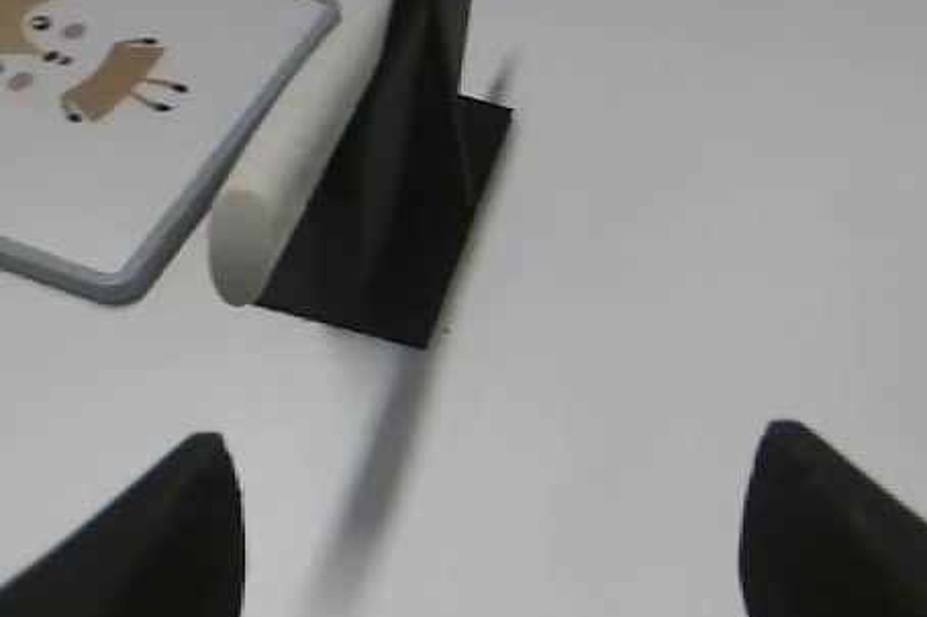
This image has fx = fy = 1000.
**Question:** How far forward until the jaws are level with the handle, in mm?
**Answer:** ~154 mm

**Question:** At what distance from the camera does the black stand at (368, 264) appear, in mm?
**Answer:** ~392 mm

**Question:** Work out how far left or right the handle is from the claw. In mm, please.
**Answer:** 57 mm to the left

